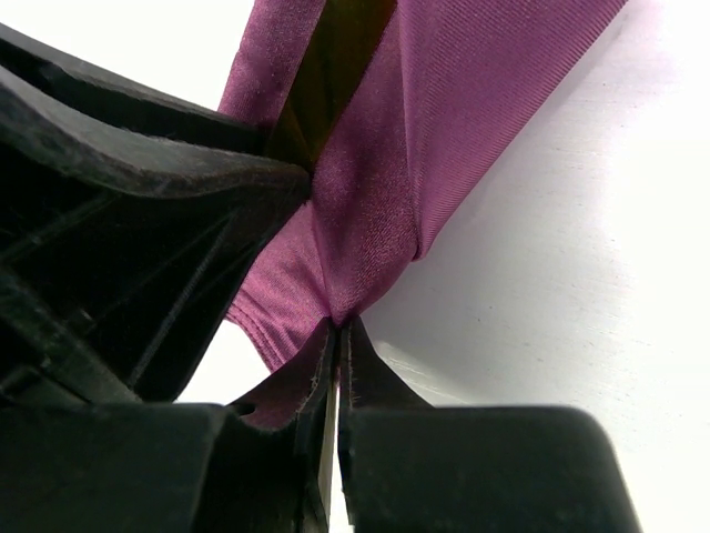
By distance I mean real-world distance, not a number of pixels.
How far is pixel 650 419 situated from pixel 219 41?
0.174 metres

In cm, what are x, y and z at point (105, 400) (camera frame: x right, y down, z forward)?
(-4.6, 2.4, 8.0)

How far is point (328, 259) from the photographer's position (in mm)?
133

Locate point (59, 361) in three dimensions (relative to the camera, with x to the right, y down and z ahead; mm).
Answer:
(-44, 14, 64)

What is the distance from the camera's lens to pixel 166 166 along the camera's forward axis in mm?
73

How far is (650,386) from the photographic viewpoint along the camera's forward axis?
0.113 meters

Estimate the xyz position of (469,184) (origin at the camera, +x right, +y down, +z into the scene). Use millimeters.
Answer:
(28, -21, 110)

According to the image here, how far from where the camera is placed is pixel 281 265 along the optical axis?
0.152m

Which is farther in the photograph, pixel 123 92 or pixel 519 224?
pixel 519 224

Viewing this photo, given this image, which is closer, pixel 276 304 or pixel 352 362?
pixel 352 362

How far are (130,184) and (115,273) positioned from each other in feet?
0.079

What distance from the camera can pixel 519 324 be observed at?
0.414 ft

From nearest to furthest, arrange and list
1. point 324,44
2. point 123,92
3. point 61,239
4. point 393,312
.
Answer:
point 61,239 → point 123,92 → point 324,44 → point 393,312

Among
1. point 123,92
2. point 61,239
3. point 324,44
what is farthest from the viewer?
point 324,44

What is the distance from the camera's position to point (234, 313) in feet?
0.587

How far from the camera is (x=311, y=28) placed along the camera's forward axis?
0.381 feet

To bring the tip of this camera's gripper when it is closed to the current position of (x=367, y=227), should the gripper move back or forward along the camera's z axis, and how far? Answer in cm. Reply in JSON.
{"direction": "back", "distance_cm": 2.8}

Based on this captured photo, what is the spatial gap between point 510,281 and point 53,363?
0.350 feet

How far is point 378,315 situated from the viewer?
0.498ft

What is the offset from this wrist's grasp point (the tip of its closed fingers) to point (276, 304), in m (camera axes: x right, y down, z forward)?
(-0.024, -0.006, 0.012)

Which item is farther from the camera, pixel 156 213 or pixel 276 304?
pixel 276 304

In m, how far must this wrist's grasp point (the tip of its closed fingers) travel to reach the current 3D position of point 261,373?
0.067

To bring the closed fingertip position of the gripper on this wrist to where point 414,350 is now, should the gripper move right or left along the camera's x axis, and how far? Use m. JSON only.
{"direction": "right", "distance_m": 0.025}

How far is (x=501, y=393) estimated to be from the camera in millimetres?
137

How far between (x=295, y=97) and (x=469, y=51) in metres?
0.053

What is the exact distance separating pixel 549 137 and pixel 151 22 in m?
0.146
